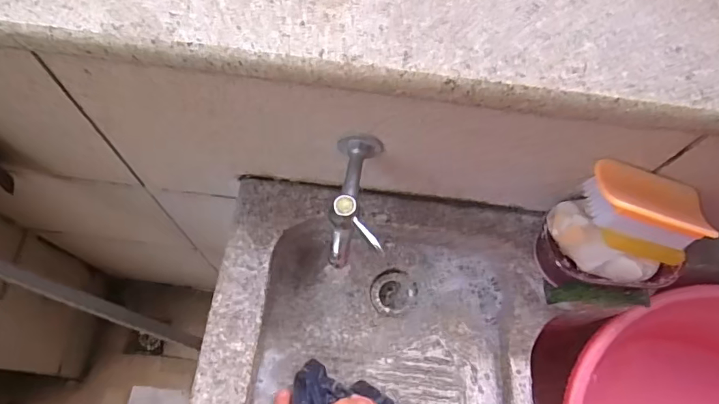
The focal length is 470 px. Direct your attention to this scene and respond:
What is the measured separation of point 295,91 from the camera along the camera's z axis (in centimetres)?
44.6

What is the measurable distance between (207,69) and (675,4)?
42.5cm

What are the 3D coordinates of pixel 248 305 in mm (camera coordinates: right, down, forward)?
(-127, 119, 541)

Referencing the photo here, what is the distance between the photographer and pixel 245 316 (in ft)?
1.755

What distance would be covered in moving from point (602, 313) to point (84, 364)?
47.46 inches

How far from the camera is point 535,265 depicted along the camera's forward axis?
582 millimetres

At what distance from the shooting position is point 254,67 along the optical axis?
0.387m

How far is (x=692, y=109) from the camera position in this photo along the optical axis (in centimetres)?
38.5

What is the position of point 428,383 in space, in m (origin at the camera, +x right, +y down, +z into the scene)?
(0.085, 0.225, 0.585)

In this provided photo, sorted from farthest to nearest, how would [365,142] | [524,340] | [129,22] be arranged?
[524,340]
[365,142]
[129,22]

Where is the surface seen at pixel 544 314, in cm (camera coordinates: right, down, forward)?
(22.4, 13.7, 57.7)

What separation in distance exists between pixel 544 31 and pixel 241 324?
426 millimetres

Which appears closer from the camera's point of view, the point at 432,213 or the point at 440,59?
the point at 440,59

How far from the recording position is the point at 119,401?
1.237 metres

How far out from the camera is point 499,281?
2.121 feet

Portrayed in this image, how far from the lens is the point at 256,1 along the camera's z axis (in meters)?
0.406

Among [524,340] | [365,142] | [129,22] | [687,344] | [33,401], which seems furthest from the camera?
[33,401]

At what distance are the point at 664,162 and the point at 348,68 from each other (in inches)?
13.29

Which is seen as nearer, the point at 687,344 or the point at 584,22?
the point at 584,22

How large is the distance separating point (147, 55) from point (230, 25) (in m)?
0.072

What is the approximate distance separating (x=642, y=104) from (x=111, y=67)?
46.5cm

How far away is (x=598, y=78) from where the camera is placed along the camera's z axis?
0.394 metres

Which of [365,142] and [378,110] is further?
[365,142]
